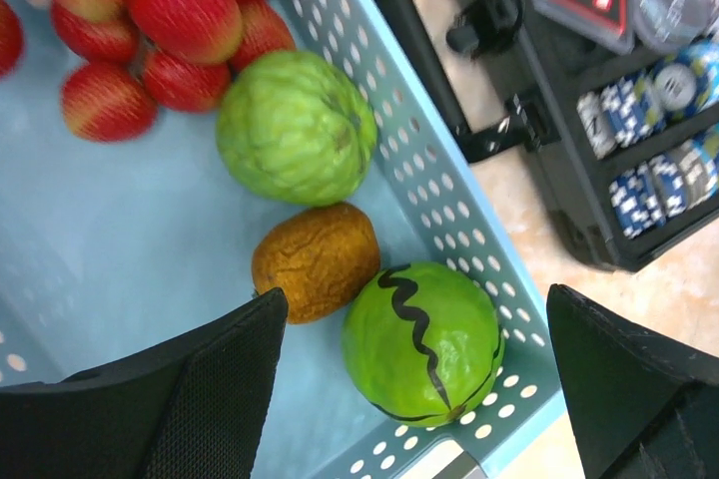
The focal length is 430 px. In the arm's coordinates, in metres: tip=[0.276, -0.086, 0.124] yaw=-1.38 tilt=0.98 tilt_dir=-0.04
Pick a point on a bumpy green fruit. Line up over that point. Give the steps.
Bumpy green fruit: pixel (296, 129)
Spot straight below the gripper: (382, 289)
Offset right in the image ≈ -0.040 m
Offset up in the image ≈ 0.067 m
Image right, in the arm's axes = (cos(yaw), sin(yaw)) = (cos(-1.38), sin(-1.38)) = (0.190, -0.982)
Image up, in the arm's axes = (-sin(yaw), cos(yaw)) = (0.982, 0.190)
Move = offset right × image right + offset up × image up = -0.040 × (0.190, -0.982) + 0.067 × (0.982, 0.190) = (0.058, 0.052) m
Goal = tip + move = (0.276, -0.086) + (0.058, 0.052) = (0.334, -0.034) m
Length of the move = √(0.058² + 0.052²) = 0.078 m
Lined up before the move (within 0.02 m)? 0.078 ≥ 0.02, so no
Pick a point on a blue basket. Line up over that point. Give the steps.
Blue basket: pixel (122, 220)
Spot straight below the gripper: (382, 289)
Offset right in the image ≈ -0.122 m
Offset up in the image ≈ 0.034 m
Image right, in the arm's axes = (cos(yaw), sin(yaw)) = (cos(-1.38), sin(-1.38)) = (0.190, -0.982)
Image up, in the arm's axes = (-sin(yaw), cos(yaw)) = (0.982, 0.190)
Move = offset right × image right + offset up × image up = -0.122 × (0.190, -0.982) + 0.034 × (0.982, 0.190) = (0.010, 0.126) m
Goal = tip + move = (0.276, -0.086) + (0.010, 0.126) = (0.286, 0.040) m
Length of the move = √(0.010² + 0.126²) = 0.126 m
Lined up before the move (within 0.02 m)? 0.126 ≥ 0.02, so no
